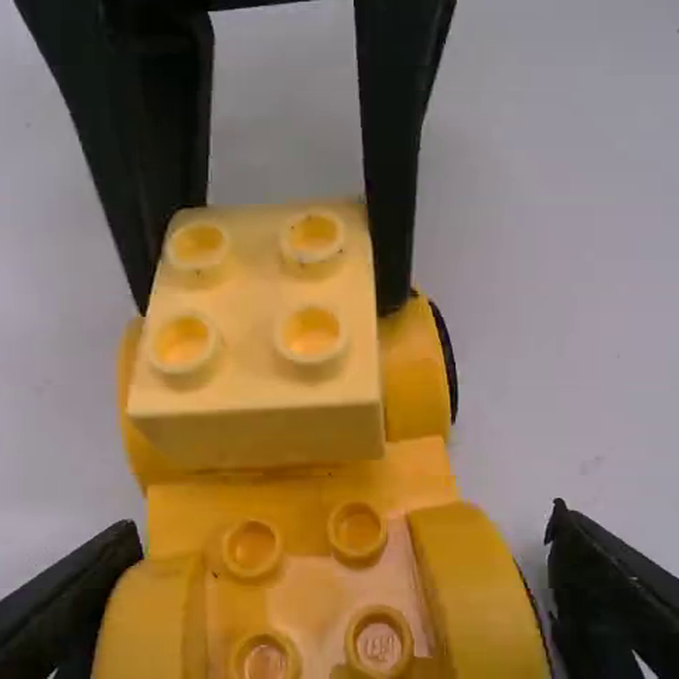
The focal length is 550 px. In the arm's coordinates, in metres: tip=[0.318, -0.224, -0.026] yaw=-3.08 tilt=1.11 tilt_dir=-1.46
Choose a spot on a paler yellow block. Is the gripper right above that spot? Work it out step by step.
Paler yellow block: pixel (260, 340)
Where the gripper would land: (346, 545)
Gap right in the image ~ -0.007 m
Gap up in the image ~ 0.014 m
Image right, in the arm's axes = (cos(yaw), sin(yaw)) = (cos(-3.08), sin(-3.08)) = (-0.998, -0.062)
Image up, in the arm's axes = (-sin(yaw), cos(yaw)) = (0.062, -0.998)
Move = gap right * image right + gap up * image up = -0.007 * (-0.998, -0.062) + 0.014 * (0.062, -0.998) = (0.008, -0.014) m
New position = tip + move = (0.318, -0.224) + (0.008, -0.014) = (0.326, -0.238) m
Distance to move = sqrt(0.008**2 + (-0.014)**2) = 0.016 m
Lined up (within 0.02 m)? 0.016 < 0.02, so yes
